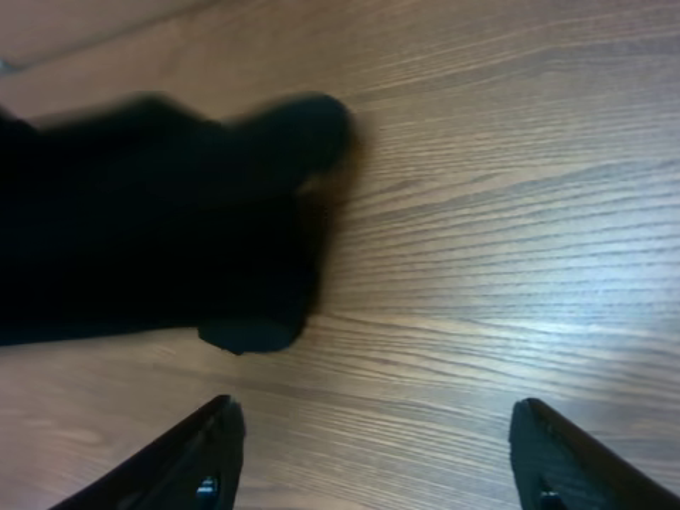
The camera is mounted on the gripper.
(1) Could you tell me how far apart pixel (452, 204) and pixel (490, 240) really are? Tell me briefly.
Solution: Close to 1.8 inches.
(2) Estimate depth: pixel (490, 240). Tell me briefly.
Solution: 14.3 inches from the camera.
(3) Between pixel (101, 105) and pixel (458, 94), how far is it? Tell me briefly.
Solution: roughly 21.1 inches
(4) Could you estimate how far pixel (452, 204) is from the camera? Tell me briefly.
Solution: Looks like 15.2 inches.
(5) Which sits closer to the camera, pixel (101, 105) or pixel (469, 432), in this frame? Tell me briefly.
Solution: Pretty sure it's pixel (469, 432).
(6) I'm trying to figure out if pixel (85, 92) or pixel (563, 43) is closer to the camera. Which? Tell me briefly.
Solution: Should be pixel (563, 43).
